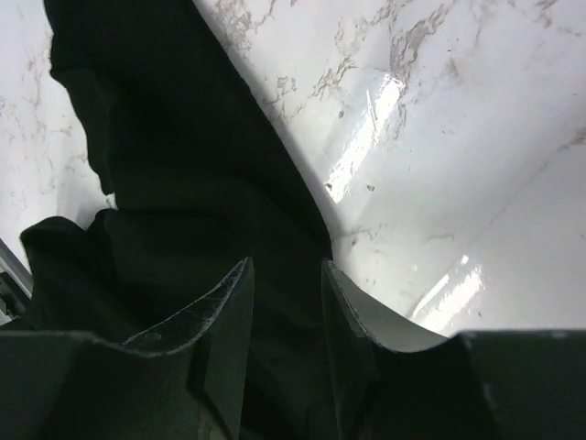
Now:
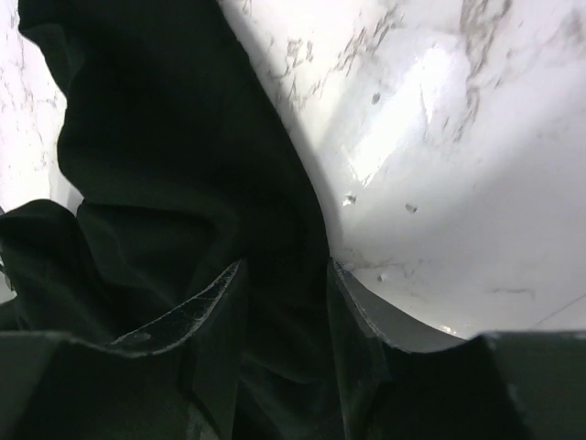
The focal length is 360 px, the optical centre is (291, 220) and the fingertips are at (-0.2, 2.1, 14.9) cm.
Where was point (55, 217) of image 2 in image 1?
[71, 230]
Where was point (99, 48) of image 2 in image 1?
[125, 86]
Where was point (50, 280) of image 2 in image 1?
[72, 282]
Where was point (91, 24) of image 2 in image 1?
[118, 68]
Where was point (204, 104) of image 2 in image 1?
[215, 123]
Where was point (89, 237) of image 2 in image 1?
[115, 237]
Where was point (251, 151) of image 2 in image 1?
[254, 156]
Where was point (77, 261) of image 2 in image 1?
[97, 263]
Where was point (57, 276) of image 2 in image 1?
[78, 278]
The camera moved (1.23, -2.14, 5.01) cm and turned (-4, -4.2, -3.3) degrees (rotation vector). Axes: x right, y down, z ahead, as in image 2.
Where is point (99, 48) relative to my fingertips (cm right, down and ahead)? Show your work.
Match in image 1: (125, 86)
Lens distortion: small
Without the rotation = (125, 86) rotated by (4, 4.2, 3.3) degrees = (160, 52)
Shift in x = 160 - 99 = 61 px
Pixels from centre = 160 - 291 = -131 px
Depth = (focal length * move right - pixels from centre * move ahead) / shift = (360 * 1.23 - (-131) * 5.01) / 61 = (442.8 - (-656.31)) / 61 = 1099.11 / 61 = 18.0 cm
Right of the camera ≈ -9.7 cm
Down from the camera ≈ -8.8 cm
From the fingertips = (right, down, depth) - fingertips = (-9.7, -8.8, 18.0) - (-0.2, 2.1, 14.9) = (-9.5, -10.9, 3.1) cm
If I closed now, would that point be between the fingertips? no
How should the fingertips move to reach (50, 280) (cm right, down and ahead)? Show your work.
Match in image 1: (72, 282)
Lens distortion: small
Without the rotation = (72, 282) rotated by (4, 4.2, 3.3) degrees = (106, 243)
Shift in x = 106 - 50 = 56 px
Pixels from centre = 106 - 291 = -185 px
Depth = (focal length * move right - pixels from centre * move ahead) / shift = (360 * 1.23 - (-185) * 5.01) / 56 = (442.8 - (-926.85)) / 56 = 1369.65 / 56 = 24.5 cm
Right of the camera ≈ -16.6 cm
Down from the camera ≈ 4.1 cm
From the fingertips = (right, down, depth) - fingertips = (-16.6, 4.1, 24.5) - (-0.2, 2.1, 14.9) = (-16.4, 2.0, 9.6) cm
If I closed now, would that point be between the fingertips? no
